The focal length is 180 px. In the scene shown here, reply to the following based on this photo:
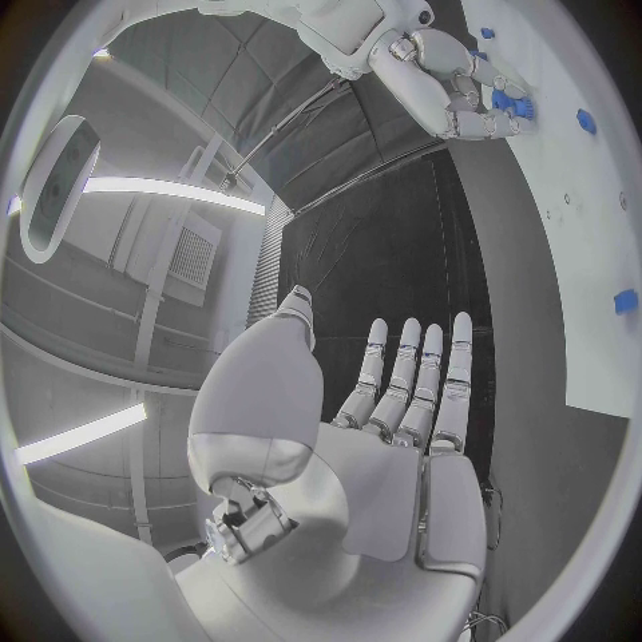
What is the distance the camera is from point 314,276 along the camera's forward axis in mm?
1183

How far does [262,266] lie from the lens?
188.2cm

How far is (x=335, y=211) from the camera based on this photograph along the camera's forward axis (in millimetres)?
1120

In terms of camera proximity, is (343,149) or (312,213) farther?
(312,213)

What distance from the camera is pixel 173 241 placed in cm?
142.1

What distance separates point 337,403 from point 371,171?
1188 mm

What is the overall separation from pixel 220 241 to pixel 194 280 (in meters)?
0.582

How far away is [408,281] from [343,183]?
33.44 inches

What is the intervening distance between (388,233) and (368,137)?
0.522 meters

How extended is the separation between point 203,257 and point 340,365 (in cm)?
223.5

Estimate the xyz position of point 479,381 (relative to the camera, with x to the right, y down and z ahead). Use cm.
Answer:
(57.0, 17.4, 50.8)

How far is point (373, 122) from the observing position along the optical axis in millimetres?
768

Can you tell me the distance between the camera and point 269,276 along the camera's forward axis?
5.758ft

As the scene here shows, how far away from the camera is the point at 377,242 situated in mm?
884

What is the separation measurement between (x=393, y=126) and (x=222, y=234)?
2.422 m

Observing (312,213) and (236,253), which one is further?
(236,253)

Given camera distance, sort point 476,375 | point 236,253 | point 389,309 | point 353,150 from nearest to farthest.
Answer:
point 476,375, point 389,309, point 353,150, point 236,253

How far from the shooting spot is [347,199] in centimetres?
105.9

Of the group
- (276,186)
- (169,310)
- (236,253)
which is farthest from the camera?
(236,253)

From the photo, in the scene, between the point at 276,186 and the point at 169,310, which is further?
the point at 169,310

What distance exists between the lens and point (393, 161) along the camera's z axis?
0.940m

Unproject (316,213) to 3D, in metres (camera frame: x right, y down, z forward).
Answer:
(-0.051, -0.641, 1.253)

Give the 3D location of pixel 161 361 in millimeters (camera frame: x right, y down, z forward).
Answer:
(-1992, 390, 1705)
